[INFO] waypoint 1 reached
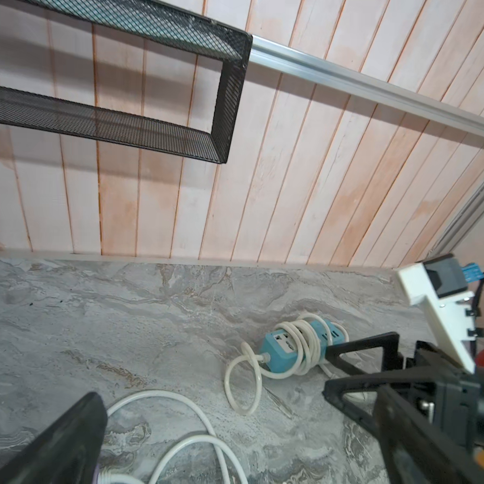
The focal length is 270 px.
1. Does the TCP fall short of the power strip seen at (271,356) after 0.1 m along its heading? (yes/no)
Yes
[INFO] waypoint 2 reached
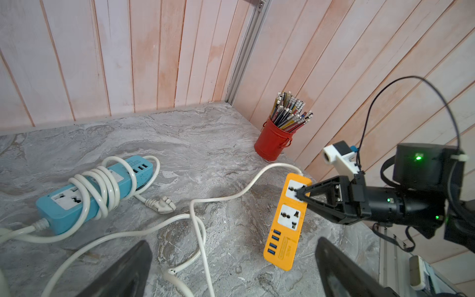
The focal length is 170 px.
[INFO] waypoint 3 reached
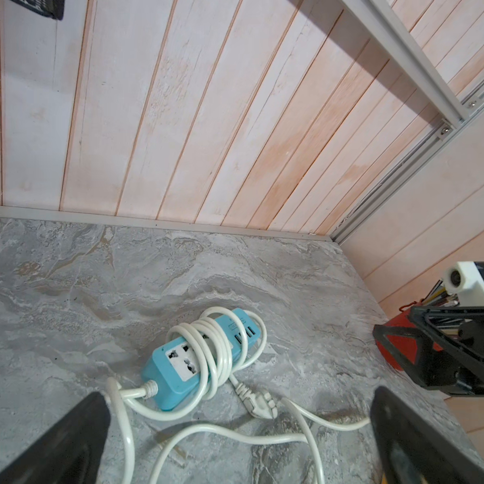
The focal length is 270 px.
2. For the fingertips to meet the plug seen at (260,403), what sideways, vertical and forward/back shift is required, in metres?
0.027 m right, 0.232 m down and 0.161 m forward in the hand's frame.
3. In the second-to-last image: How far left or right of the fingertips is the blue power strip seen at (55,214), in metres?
0.224 m left, roughly.
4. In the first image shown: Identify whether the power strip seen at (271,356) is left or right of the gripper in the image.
The answer is right.
